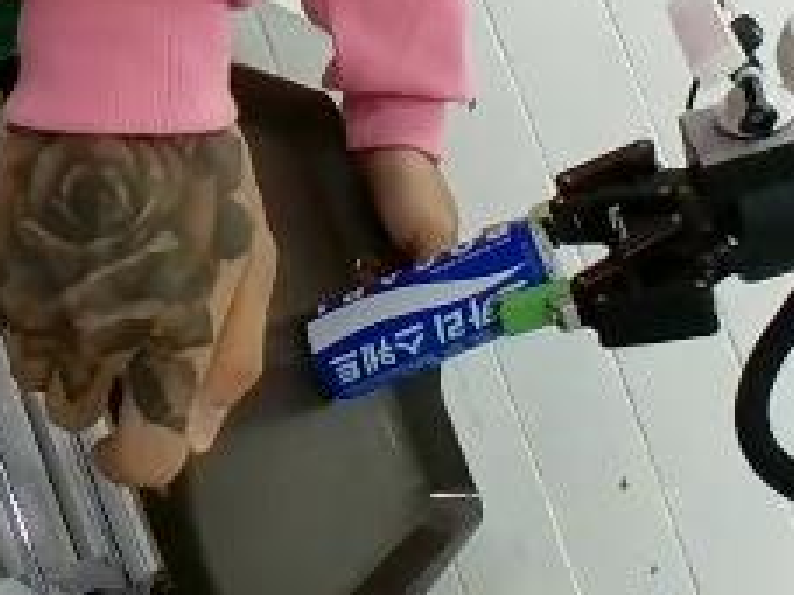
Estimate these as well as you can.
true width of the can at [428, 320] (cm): 5
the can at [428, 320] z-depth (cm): 64
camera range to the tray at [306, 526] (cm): 63
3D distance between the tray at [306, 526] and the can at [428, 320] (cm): 12
